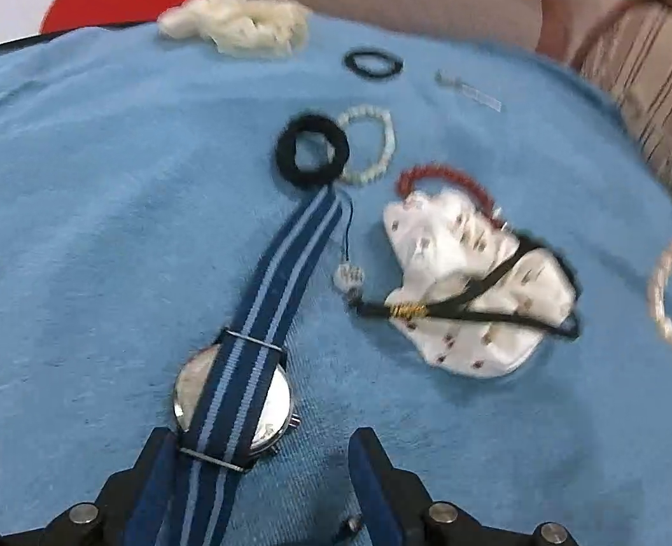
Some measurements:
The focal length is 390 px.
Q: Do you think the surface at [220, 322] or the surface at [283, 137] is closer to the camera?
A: surface at [220, 322]
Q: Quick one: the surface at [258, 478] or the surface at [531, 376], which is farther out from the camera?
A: surface at [531, 376]
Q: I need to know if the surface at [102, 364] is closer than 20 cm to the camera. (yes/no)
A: Yes.
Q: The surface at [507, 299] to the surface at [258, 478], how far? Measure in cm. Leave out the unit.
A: 11.6
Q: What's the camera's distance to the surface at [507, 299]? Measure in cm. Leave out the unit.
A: 14.9
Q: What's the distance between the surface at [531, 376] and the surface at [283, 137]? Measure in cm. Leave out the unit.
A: 17.3
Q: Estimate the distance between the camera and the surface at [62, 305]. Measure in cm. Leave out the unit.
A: 12.3
